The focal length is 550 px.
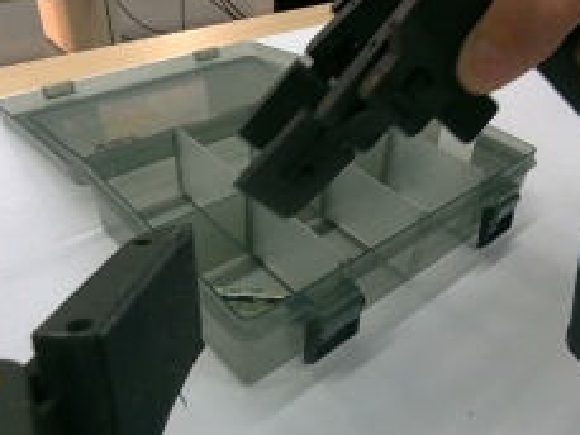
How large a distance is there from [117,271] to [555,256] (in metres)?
0.263

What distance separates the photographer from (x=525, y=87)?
0.455 meters

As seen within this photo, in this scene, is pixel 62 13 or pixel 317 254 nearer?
pixel 317 254

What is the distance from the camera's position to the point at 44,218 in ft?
0.965

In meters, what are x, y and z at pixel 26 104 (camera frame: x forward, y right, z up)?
(0.383, -0.175, 0.075)

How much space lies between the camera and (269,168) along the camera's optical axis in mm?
185

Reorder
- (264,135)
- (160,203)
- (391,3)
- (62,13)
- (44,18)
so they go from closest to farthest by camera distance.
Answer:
1. (391,3)
2. (264,135)
3. (160,203)
4. (62,13)
5. (44,18)

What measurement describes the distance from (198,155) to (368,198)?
0.283 feet

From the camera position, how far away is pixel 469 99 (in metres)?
0.171

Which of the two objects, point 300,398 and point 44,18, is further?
point 44,18

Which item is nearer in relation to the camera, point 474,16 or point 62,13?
point 474,16

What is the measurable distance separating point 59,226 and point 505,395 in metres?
0.227

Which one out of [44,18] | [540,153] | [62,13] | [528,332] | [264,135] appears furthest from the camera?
[44,18]

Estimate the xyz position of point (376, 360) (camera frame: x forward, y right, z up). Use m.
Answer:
(0.228, 0.036, -0.060)

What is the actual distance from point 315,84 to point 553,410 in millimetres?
159

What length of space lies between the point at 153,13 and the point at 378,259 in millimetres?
2315

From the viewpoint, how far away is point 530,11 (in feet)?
0.439

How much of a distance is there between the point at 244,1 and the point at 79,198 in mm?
2213

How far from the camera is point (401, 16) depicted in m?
0.152

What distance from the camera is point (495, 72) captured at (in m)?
0.150

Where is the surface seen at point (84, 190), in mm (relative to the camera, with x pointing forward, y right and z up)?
(315, -112, 15)

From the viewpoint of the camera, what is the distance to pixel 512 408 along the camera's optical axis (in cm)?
21.1

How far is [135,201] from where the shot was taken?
299mm
